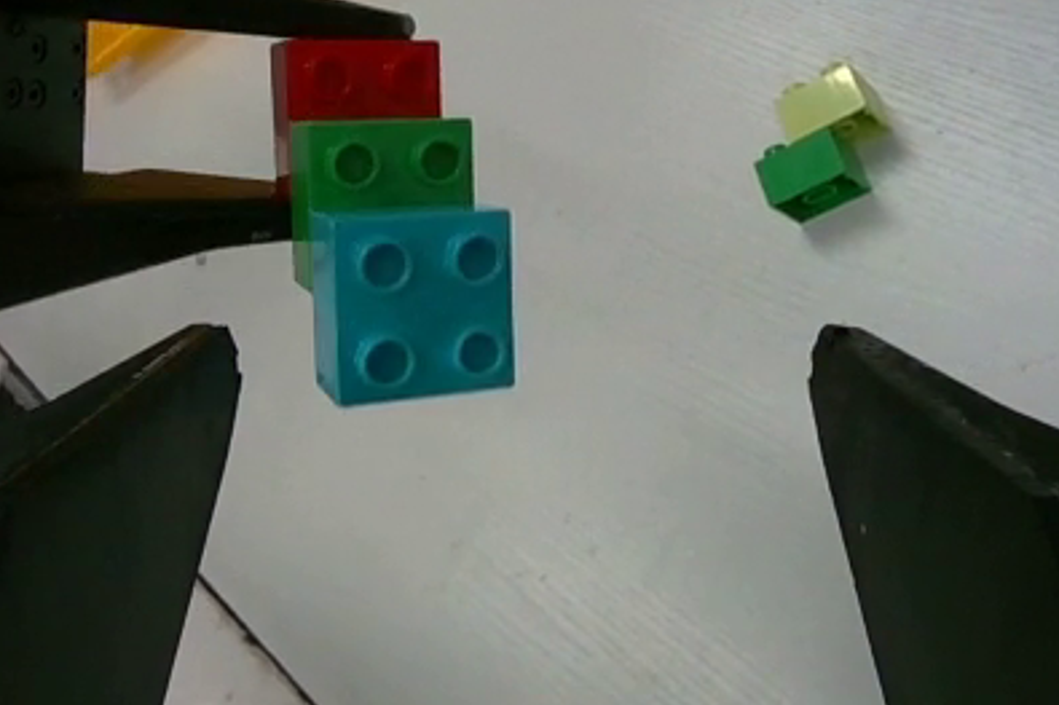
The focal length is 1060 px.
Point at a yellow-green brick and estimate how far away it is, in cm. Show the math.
Pixel: (840, 105)
Opposite edges: (784, 128), (872, 93)
Apparent size = √((872 − 784)² + (128 − 93)²) = 95 px
Physical size ≈ 3.4 cm
Distance from the camera = focal length × physical size ÷ apparent size = 1060 × 3.4 ÷ 95 = 37.9 cm
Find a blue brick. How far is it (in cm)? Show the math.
Pixel: (411, 282)
Opposite edges: (410, 210), (414, 394)
Apparent size = √((414 − 410)² + (394 − 210)²) = 184 px
Physical size ≈ 3.0 cm
Distance from the camera = focal length × physical size ÷ apparent size = 1060 × 3.0 ÷ 184 = 17.3 cm
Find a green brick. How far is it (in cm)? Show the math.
Pixel: (347, 162)
Opposite edges: (294, 204), (474, 199)
Apparent size = √((474 − 294)² + (204 − 199)²) = 180 px
Physical size ≈ 3.3 cm
Distance from the camera = focal length × physical size ÷ apparent size = 1060 × 3.3 ÷ 180 = 19.4 cm
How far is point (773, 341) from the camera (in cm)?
41.2
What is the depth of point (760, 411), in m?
0.408
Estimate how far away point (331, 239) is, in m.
0.171
